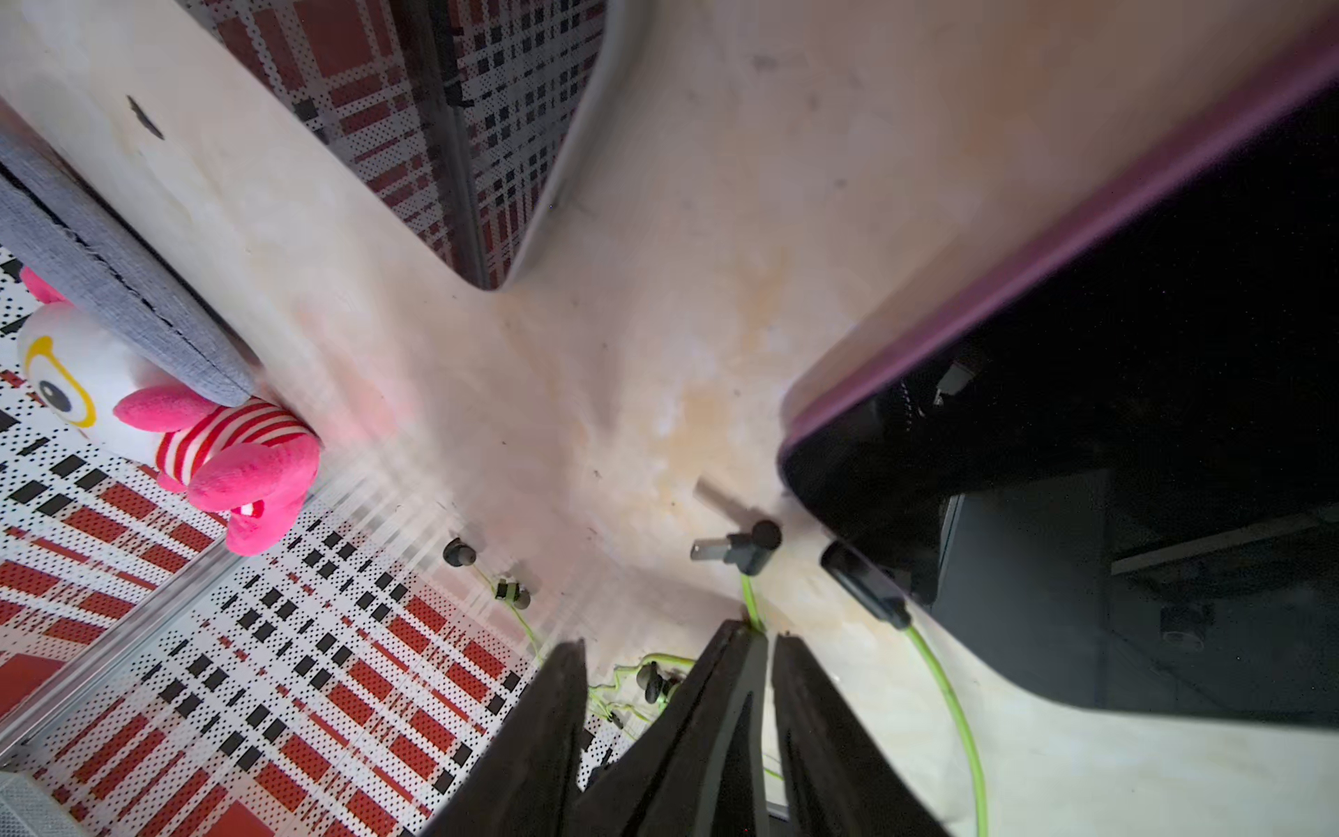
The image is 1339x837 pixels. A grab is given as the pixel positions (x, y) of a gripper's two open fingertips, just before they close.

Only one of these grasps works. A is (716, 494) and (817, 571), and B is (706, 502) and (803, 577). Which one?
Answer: B

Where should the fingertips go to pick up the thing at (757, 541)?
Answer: [[695, 510], [789, 584]]

